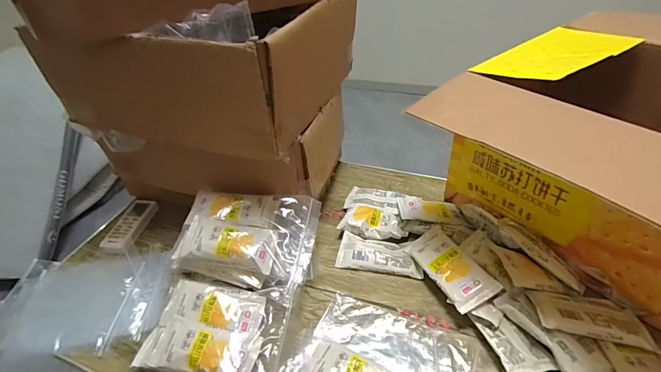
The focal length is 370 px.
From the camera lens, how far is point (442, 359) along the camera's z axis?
46.6 centimetres

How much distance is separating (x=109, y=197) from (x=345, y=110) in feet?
4.933

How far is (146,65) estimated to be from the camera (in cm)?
47.8

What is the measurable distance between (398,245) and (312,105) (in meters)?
0.264

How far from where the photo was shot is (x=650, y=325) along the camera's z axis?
484 millimetres

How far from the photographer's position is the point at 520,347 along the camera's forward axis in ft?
1.508

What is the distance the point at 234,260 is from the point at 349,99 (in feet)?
6.637

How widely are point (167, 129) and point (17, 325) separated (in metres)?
0.388

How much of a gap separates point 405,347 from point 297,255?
0.189 m

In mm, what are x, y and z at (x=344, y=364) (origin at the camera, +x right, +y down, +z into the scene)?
(17, 223, 463)

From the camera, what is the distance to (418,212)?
0.627m

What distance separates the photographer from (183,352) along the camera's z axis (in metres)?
0.473

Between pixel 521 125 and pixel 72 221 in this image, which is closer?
pixel 521 125

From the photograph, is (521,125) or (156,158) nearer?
(521,125)

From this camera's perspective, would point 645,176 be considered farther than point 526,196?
No

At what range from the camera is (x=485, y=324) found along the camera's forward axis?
48.6cm

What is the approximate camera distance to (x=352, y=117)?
7.955ft

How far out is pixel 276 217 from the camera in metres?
0.591

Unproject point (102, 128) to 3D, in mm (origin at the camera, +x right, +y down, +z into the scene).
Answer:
(-366, -93, 589)

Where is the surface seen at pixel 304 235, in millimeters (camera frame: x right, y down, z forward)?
(-39, 74, 556)

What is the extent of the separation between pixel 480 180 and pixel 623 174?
0.862ft

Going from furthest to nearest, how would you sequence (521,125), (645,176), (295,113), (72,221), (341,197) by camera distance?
(72,221) → (341,197) → (295,113) → (521,125) → (645,176)

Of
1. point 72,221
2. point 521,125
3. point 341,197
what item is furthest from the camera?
point 72,221
